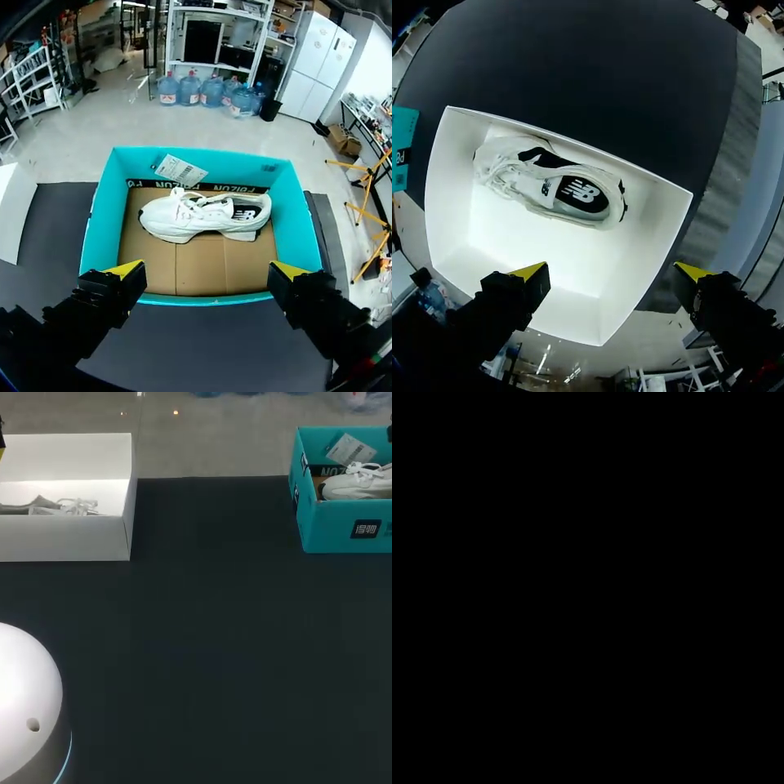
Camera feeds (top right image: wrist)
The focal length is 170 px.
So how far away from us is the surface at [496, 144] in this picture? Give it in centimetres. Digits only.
27.0

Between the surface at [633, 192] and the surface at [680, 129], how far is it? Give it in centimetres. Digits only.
16.1

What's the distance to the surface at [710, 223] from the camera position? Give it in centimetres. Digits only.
31.5

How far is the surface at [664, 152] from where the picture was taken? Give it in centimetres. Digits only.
29.8

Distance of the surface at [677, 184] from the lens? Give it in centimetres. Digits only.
30.7

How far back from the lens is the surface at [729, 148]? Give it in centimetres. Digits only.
28.3

